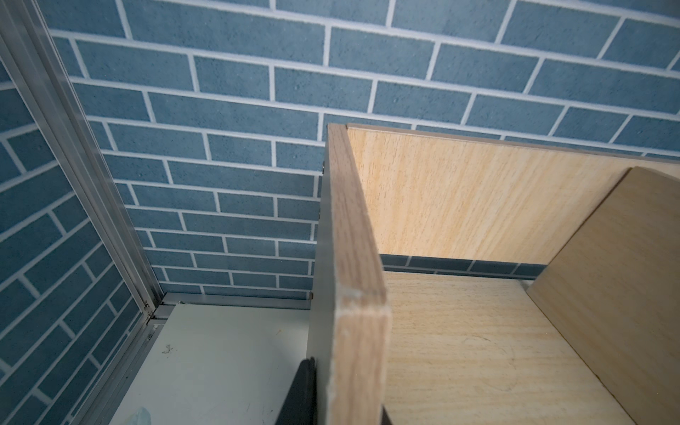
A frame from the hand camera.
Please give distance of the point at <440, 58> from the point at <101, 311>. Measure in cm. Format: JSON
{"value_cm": 59.1}
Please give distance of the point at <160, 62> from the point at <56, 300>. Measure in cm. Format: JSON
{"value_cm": 31.7}
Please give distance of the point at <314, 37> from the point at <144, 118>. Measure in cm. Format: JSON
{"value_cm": 23.7}
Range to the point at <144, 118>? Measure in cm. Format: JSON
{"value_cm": 30.7}
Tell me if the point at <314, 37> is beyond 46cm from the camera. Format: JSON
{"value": false}
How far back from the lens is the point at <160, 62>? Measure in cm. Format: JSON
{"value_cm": 27.4}
